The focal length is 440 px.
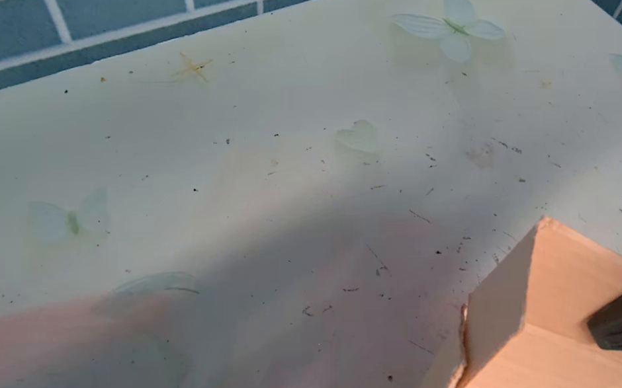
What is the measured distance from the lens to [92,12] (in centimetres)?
38.8

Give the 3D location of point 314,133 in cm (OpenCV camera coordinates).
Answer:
(0.6, -4.0, 36.7)

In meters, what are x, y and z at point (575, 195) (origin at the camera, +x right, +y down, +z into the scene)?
(0.221, -0.001, 0.343)

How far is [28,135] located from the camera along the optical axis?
1.143 ft

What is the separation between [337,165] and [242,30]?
6.09 inches

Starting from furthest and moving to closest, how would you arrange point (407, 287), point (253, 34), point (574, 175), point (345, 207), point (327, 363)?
point (253, 34)
point (574, 175)
point (345, 207)
point (407, 287)
point (327, 363)

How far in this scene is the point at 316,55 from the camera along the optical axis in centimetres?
42.2

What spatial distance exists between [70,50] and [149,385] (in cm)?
25.0

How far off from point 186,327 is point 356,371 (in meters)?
0.100

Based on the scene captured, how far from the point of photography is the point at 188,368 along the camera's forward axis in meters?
0.253

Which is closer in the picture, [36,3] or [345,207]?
[345,207]

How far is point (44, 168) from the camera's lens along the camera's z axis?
33.2cm

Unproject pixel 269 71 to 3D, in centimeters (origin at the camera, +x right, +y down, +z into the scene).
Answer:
(-2.9, -8.8, 40.5)

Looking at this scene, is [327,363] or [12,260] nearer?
[327,363]

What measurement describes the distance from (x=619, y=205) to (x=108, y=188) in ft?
1.266

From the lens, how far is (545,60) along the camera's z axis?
452 mm

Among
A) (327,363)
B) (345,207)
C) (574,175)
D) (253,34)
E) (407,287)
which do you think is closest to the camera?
(327,363)

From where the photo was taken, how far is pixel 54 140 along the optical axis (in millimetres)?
347

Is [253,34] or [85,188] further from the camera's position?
[253,34]

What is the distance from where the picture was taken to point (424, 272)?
29.3 centimetres

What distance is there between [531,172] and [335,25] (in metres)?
0.221

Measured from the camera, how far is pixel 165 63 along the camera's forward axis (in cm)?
40.1

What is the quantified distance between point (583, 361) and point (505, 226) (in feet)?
0.620
